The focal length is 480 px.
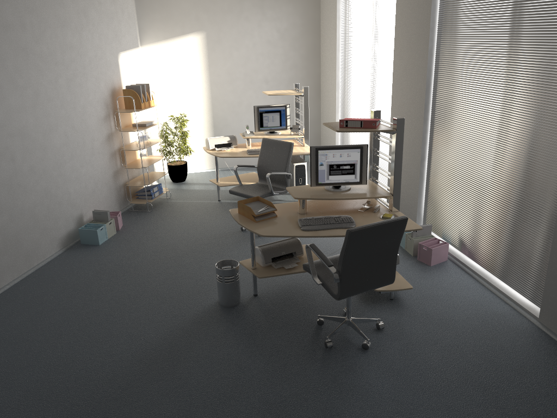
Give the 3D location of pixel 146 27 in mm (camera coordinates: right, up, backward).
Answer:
(-2079, 2859, -7601)

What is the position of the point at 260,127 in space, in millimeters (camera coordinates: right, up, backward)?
(-261, 1165, -6910)

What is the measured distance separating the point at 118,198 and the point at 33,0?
2622 millimetres

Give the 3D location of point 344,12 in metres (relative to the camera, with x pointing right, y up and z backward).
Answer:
(1.01, 3.03, -7.45)

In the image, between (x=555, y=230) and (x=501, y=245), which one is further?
(x=501, y=245)

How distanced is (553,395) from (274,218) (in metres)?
2.42

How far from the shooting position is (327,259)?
3.44 metres

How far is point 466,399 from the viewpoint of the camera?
313cm

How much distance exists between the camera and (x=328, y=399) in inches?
125

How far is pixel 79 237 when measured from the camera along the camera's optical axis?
5.83 metres

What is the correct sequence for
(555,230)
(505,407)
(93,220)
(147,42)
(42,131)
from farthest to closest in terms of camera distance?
1. (147,42)
2. (93,220)
3. (42,131)
4. (555,230)
5. (505,407)

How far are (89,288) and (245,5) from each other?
531 centimetres

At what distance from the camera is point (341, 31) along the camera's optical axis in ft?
24.7

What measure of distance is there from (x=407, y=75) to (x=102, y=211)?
3933 mm

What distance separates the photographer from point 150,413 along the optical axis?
122 inches

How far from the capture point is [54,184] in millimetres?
5349

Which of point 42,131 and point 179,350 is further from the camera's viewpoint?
point 42,131

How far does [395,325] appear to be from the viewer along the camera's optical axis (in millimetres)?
3937

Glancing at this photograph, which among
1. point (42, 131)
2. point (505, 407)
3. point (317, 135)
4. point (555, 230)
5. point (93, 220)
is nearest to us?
point (505, 407)

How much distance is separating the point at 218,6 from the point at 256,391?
6.39 m

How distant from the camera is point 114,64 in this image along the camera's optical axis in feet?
20.9

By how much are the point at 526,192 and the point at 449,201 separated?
45.6 inches

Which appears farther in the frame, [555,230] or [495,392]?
[555,230]
